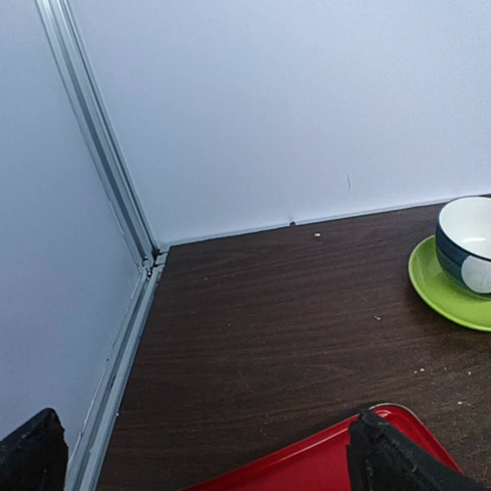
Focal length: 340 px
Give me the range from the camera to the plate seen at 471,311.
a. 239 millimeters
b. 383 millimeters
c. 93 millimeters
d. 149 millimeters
a. 239 millimeters
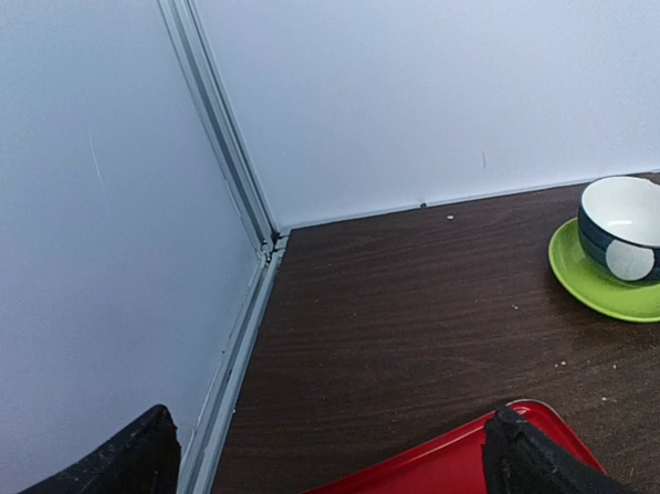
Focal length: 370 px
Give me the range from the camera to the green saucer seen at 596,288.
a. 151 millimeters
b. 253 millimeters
b. 253 millimeters
